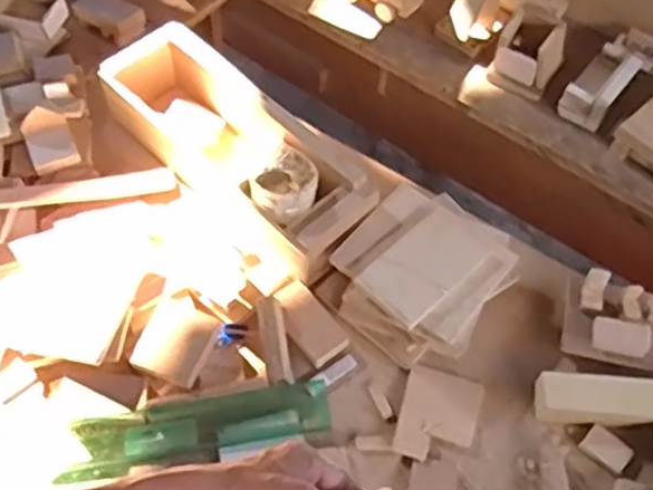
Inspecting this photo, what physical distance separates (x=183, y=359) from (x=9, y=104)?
1.176ft

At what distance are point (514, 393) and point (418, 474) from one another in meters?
0.124

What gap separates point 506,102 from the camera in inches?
34.97

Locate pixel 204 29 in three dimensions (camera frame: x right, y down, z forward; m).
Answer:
(-0.176, -0.312, 1.128)

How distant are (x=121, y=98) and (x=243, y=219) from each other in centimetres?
19.0

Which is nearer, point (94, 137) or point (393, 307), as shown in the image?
point (393, 307)

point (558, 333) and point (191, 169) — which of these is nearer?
point (558, 333)

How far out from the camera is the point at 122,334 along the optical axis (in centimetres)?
72.1

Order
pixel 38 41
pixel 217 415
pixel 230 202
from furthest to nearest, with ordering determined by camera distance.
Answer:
pixel 38 41 → pixel 230 202 → pixel 217 415

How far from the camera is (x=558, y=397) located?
2.257 ft

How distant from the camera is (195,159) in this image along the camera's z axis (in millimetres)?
841

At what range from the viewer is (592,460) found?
0.682m

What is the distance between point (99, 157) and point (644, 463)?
62.8cm

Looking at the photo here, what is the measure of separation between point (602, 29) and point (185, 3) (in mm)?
506

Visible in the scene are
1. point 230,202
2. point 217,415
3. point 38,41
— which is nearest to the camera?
point 217,415

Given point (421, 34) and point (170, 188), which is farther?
point (421, 34)

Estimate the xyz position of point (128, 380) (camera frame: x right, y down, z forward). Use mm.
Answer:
(-178, 122, 698)

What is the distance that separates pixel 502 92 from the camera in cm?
89.2

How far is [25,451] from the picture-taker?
684 millimetres

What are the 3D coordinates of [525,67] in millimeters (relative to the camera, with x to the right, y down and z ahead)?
(225, -201, 880)

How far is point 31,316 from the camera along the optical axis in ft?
2.489

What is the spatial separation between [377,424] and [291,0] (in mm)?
548

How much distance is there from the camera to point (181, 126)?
2.769ft
